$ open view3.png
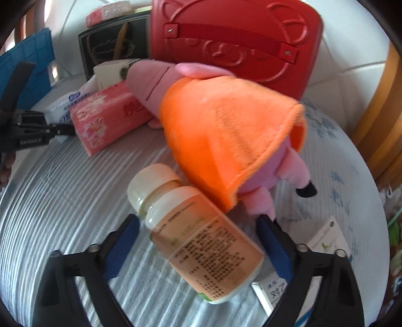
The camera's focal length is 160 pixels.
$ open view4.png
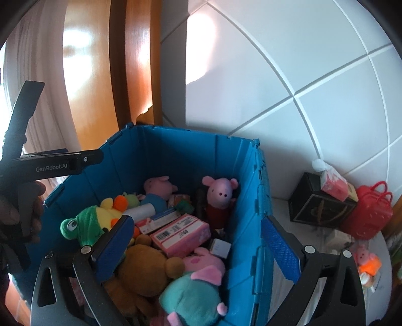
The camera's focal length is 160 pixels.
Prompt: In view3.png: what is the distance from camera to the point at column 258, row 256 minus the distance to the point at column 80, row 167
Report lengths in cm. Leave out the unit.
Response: -8.3

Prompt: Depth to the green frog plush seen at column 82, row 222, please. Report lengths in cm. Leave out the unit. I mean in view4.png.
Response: 19.8

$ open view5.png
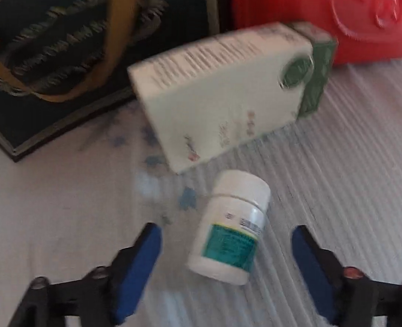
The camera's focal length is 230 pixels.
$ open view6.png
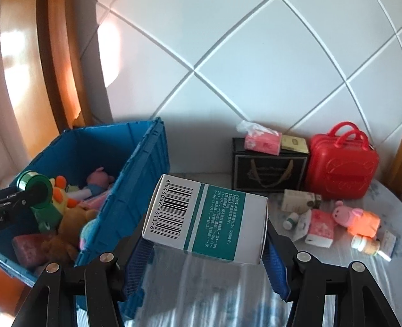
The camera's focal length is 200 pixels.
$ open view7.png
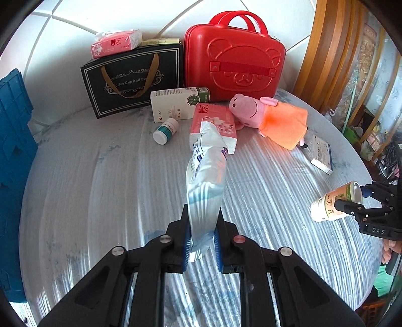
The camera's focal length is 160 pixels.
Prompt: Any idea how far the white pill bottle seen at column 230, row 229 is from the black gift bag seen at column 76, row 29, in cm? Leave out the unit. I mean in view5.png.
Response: 17.8

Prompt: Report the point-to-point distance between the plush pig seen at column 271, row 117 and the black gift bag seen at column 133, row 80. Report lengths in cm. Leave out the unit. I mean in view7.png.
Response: 35.7

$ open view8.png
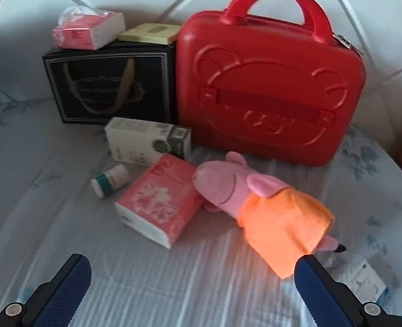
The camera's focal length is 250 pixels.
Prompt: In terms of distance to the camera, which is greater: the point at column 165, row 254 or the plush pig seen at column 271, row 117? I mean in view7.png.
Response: plush pig seen at column 271, row 117

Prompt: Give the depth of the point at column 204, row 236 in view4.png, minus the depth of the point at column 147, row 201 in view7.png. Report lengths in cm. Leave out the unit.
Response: 8.5

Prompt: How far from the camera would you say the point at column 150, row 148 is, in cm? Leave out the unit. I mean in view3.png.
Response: 18.1

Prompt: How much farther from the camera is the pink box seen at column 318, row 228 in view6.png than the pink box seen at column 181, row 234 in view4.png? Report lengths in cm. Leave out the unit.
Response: 20.1

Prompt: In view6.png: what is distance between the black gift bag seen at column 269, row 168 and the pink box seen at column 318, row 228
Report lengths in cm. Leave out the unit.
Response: 27.0

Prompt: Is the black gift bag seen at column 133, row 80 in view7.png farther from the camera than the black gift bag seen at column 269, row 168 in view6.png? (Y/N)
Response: N.

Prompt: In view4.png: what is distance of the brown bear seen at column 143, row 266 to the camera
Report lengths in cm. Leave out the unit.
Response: 22.8

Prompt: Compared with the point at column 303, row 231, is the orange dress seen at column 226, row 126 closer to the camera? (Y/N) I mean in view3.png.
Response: Y.

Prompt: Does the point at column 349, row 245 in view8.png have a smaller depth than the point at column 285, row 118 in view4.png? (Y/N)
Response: Y.

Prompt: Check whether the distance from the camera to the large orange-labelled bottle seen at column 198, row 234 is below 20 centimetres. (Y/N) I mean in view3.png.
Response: Y.

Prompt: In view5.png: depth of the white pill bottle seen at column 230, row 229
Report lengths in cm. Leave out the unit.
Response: 10.9

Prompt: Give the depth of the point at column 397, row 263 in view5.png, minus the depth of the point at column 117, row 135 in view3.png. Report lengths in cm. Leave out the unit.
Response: -6.7

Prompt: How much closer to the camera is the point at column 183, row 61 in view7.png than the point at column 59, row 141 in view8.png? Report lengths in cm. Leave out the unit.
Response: 13.0

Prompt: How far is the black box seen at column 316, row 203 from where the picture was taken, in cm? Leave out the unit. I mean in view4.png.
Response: 43.1

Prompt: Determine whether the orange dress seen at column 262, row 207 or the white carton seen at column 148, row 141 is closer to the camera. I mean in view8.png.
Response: orange dress

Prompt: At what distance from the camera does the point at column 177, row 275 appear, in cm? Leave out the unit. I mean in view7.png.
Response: 18.0

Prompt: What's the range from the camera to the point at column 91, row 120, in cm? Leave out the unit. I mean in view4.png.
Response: 46.7

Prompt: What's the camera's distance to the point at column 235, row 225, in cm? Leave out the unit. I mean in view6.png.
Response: 8.9

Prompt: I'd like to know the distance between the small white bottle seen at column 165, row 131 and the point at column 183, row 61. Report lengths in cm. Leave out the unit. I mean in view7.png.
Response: 22.2

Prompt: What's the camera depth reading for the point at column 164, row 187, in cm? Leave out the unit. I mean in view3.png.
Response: 10.2

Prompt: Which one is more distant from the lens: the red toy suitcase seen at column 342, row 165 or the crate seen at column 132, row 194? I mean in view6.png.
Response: red toy suitcase

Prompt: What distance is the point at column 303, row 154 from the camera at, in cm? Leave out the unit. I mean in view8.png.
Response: 40.4

